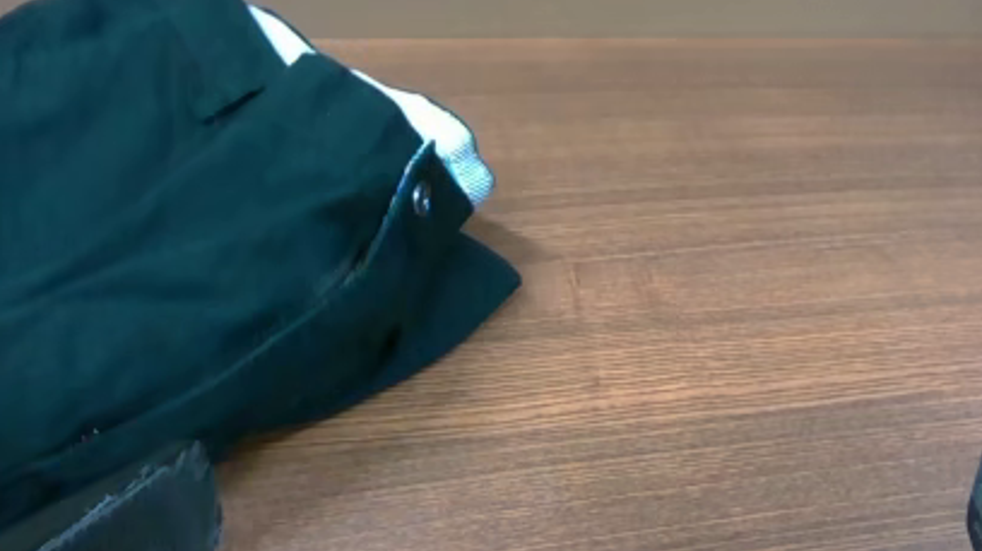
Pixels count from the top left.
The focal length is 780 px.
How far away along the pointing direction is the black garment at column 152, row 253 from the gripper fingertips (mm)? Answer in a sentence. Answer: The gripper's remaining advance to be level with the black garment at column 152, row 253 is 156 mm.
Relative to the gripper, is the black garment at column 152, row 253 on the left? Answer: Yes
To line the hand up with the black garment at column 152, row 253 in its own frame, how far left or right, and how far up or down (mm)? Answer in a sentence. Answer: Aligning the claw with the black garment at column 152, row 253 in the end effector's frame takes 150 mm left and 58 mm down.
